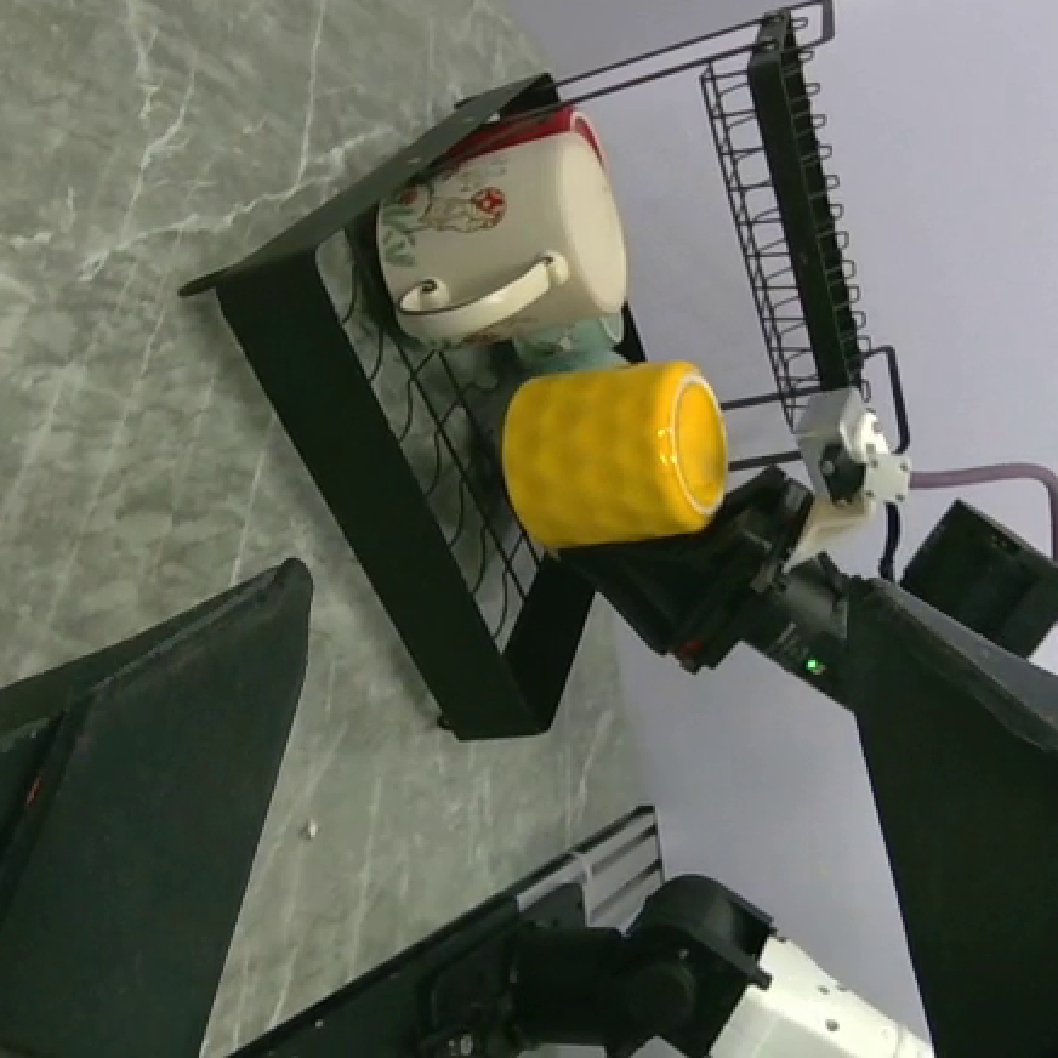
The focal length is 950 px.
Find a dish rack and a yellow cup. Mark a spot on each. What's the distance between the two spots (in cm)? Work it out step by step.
Dish rack: pixel (440, 583), depth ≈ 45.7 cm
Yellow cup: pixel (612, 452), depth ≈ 43.1 cm
Difference in the image plane ≈ 10.3 cm
Depth difference = 45.7 - 43.1 = 2.6 cm
Total distance = √(difference in the image plane² + depth difference²) = √(10.3² + 2.6²) = 10.6 cm
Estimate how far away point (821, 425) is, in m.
0.423
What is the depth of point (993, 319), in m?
0.799
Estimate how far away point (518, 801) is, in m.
0.618
